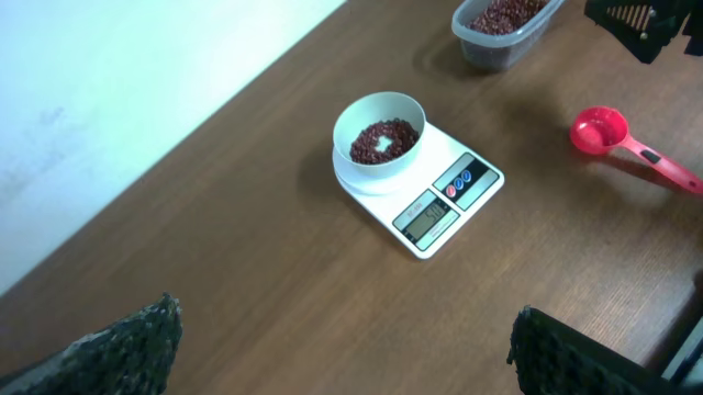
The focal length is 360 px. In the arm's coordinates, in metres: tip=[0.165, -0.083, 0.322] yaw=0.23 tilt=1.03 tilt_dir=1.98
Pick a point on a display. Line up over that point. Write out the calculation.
Display: pixel (433, 213)
Where the gripper would land: (443, 390)
Error right in the picture ≈ 0.013 m (measured parallel to the ground, though from here the point appears left of the landing spot)
Error up in the picture ≈ 0.196 m
Picture right, in the arm's axes = (cos(yaw), sin(yaw)) = (cos(0.23), sin(0.23)) = (0.974, 0.228)
Picture up, in the arm's axes = (-sin(yaw), cos(yaw)) = (-0.228, 0.974)
Move = error right * picture right + error up * picture up = 0.013 * (0.974, 0.228) + 0.196 * (-0.228, 0.974) = (-0.032, 0.194) m
Goal = tip + move = (0.165, -0.083) + (-0.032, 0.194) = (0.133, 0.111) m
Distance to move = sqrt((-0.032)^2 + 0.194^2) = 0.197 m
Lined up before the move (within 0.02 m)? 0.197 >= 0.02, so no
